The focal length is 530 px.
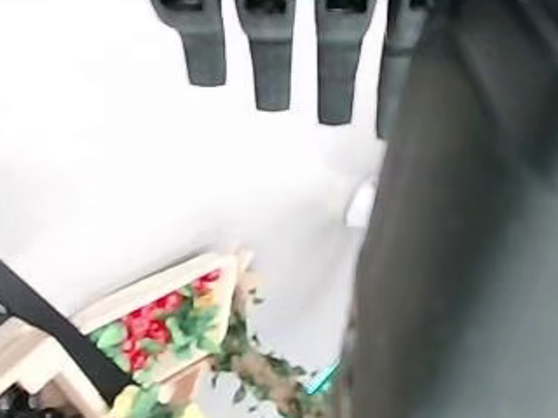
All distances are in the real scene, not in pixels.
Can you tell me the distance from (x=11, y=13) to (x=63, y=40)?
0.300 ft

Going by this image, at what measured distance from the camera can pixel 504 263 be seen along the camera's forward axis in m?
0.066

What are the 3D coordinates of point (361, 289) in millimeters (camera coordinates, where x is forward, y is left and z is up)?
(80, -13, -12)

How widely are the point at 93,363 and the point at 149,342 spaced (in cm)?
68.8

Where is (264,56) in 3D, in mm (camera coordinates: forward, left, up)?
(131, 4, 39)

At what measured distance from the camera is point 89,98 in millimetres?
875

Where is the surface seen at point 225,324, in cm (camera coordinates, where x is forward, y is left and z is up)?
(138.1, 13.5, -29.1)

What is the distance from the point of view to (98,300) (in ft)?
3.826

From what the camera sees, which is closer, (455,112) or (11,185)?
(455,112)

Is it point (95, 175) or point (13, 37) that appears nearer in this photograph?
point (13, 37)

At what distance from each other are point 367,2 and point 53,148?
871mm

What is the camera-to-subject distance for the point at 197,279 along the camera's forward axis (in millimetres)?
1332

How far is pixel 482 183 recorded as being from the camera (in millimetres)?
64

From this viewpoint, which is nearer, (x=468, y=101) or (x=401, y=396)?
(x=468, y=101)

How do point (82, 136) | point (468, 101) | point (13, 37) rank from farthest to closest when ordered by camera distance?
1. point (82, 136)
2. point (13, 37)
3. point (468, 101)

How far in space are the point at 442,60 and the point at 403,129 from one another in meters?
0.011

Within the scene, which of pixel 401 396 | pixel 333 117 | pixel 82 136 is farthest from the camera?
pixel 82 136

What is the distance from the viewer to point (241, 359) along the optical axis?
1.433m

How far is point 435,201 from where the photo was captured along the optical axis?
0.065 m

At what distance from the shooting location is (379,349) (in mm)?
77

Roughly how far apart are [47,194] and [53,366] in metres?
0.503

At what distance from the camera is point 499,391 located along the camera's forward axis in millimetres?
69
